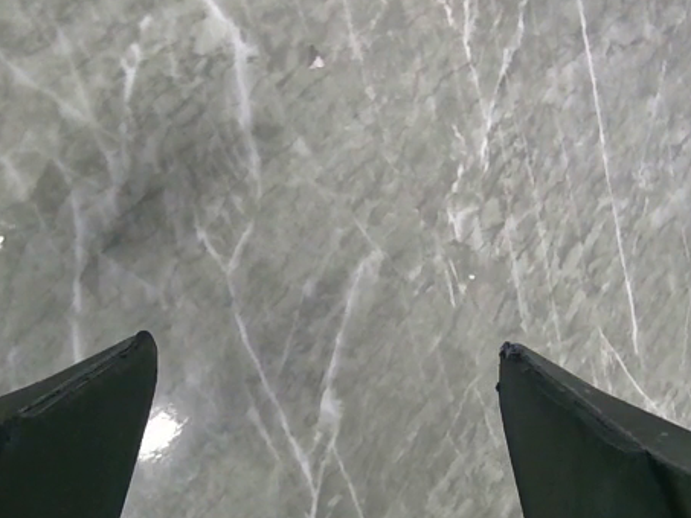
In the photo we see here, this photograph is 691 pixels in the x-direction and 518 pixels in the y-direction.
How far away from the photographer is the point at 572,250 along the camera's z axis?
0.42 m

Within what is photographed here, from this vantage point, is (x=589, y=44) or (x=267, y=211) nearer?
(x=267, y=211)

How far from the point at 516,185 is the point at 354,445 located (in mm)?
195

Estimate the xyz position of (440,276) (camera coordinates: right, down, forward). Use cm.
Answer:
(5.7, 1.1, 36.3)

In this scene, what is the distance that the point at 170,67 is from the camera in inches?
11.29

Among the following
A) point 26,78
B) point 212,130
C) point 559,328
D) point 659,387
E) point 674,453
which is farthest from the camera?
point 659,387

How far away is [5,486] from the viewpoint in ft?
0.28

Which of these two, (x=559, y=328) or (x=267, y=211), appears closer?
(x=267, y=211)

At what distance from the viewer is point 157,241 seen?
286 millimetres

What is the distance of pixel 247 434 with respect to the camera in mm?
308

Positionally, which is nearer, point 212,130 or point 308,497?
point 212,130

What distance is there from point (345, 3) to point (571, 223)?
0.21m

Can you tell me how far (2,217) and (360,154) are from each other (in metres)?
0.18

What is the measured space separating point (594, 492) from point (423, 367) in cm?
27.0

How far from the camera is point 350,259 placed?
334mm

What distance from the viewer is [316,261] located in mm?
324

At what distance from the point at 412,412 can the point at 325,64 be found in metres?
0.21

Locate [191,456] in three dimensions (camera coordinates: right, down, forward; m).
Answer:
(-0.077, 0.099, 0.294)

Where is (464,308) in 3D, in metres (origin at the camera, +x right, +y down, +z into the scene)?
(0.074, 0.031, 0.372)

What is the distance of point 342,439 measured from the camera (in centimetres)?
33.4

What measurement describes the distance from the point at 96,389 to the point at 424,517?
29.9cm

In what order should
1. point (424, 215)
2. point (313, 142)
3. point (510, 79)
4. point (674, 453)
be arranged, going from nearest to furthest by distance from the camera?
point (674, 453), point (313, 142), point (424, 215), point (510, 79)

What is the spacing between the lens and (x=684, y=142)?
472 millimetres
